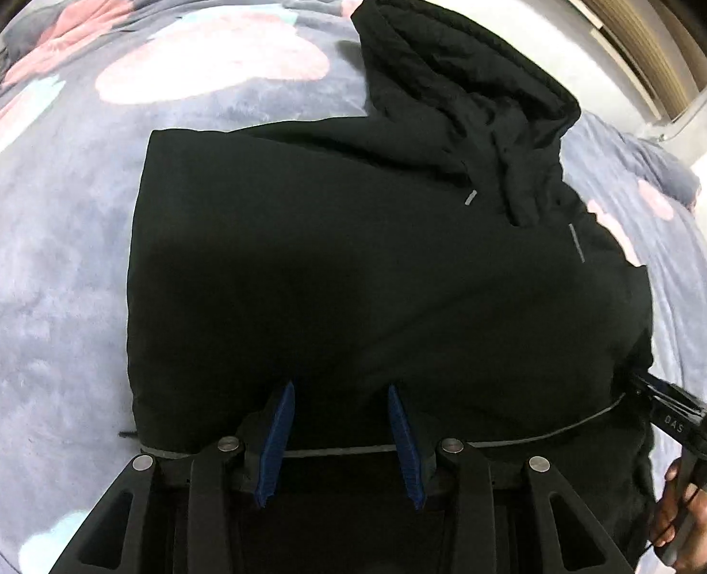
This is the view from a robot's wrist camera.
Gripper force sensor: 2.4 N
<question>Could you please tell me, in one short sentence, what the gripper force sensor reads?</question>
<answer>The gripper force sensor reads 2.4 N.</answer>
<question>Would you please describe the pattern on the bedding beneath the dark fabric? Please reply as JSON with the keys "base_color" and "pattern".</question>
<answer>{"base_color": "grey-blue", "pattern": "large pale pink and light aqua patches"}</answer>
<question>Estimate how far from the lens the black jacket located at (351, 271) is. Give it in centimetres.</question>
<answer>Approximately 13.3 cm.</answer>
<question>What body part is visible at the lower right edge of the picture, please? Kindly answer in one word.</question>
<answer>Hand</answer>
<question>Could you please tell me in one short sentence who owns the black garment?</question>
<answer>I'm afraid the photo can't tell me who owns it.</answer>
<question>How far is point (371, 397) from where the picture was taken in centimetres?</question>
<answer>It's 12.4 cm away.</answer>
